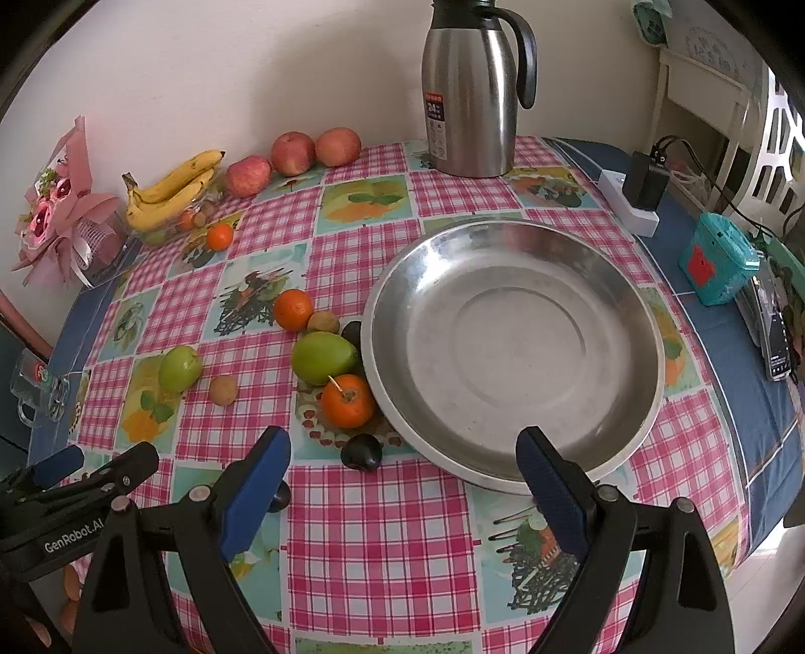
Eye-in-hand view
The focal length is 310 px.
Q1. I'm curious, which is larger in real life, the dark fruit at [361, 453] or the orange at [292, 305]?
A1. the orange

Q2. Hey, how would you shift the dark fruit at [361, 453] so it ends up where the orange at [292, 305] is? Use the camera's left/right, up/down and forward/back.
A2. left by 0.064 meters; up by 0.099 meters; forward by 0.056 meters

Q3. Would a person carrying the steel bowl at [496, 328] over to the dark fruit at [361, 453] have to move it toward the right or the left side of the photo?
A3. left

Q4. If you start at the dark fruit at [361, 453] and move toward the steel bowl at [496, 328] in the picture, do you go down or up?
A4. up

